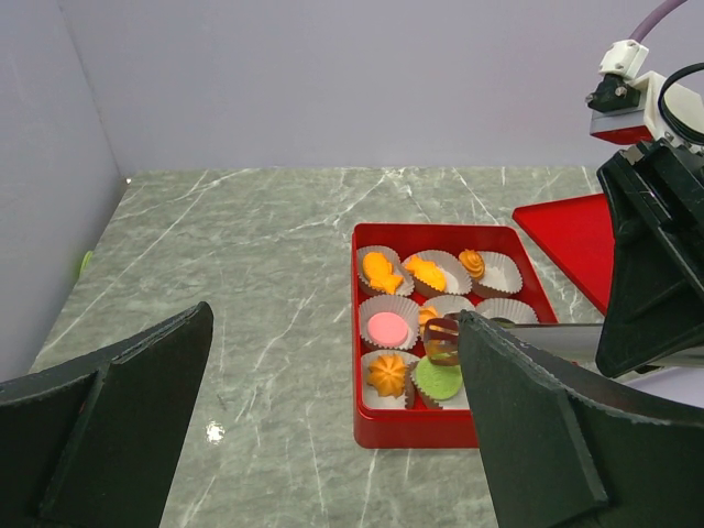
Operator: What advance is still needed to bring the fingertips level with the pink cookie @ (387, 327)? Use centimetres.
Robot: 16.9
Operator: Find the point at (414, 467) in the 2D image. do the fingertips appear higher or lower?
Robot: higher
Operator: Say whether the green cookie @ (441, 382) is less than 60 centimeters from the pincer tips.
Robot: yes
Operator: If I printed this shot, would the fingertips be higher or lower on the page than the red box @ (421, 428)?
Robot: higher
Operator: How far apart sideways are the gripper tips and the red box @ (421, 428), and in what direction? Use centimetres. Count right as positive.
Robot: 6.5
